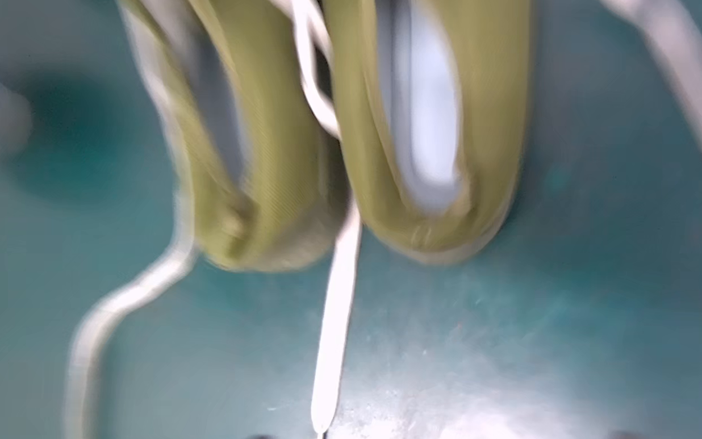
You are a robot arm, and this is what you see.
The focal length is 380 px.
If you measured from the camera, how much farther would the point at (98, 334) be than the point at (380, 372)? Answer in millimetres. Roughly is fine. 87 mm
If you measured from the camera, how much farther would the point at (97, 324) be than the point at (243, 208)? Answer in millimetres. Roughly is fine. 109 mm
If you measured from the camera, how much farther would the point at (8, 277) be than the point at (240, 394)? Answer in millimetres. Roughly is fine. 94 mm
